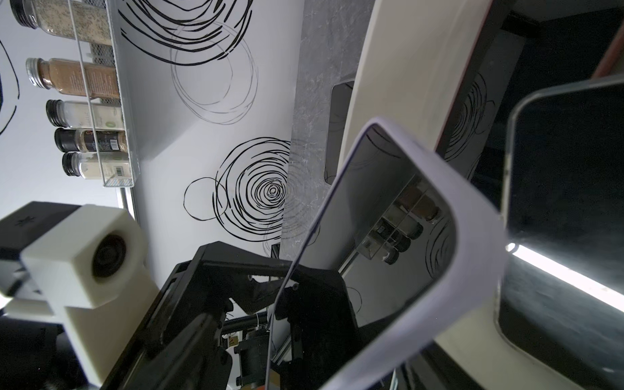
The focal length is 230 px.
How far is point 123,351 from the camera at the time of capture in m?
0.118

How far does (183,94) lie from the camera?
1.690 ft

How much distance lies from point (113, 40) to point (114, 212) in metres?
0.431

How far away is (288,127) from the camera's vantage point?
25.20 inches

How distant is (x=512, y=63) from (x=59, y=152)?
0.732 meters

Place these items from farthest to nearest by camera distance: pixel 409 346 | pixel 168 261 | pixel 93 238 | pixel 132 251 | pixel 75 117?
pixel 168 261, pixel 75 117, pixel 132 251, pixel 93 238, pixel 409 346

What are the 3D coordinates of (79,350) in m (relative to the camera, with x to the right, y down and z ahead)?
(-0.105, 0.065, 0.097)

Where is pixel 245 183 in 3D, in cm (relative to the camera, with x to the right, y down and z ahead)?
(-19.7, -3.1, 65.7)

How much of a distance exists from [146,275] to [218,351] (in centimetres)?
6.5

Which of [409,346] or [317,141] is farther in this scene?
[317,141]

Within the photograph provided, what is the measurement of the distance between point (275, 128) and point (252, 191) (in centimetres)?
18.8

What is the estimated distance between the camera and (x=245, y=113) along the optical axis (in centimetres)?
58.5

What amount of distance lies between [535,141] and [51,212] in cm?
25.3

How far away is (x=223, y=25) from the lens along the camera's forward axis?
19.58 inches

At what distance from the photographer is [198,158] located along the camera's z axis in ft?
1.904

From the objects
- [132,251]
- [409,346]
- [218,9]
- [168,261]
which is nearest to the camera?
[409,346]

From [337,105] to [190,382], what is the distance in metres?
0.355

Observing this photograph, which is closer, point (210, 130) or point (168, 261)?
point (210, 130)

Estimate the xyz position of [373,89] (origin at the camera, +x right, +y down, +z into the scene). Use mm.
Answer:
(55, -90, 208)

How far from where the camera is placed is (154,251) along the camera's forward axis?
0.620m

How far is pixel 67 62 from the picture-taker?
0.353 meters

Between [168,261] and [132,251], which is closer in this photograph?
[132,251]

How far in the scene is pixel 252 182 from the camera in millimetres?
664
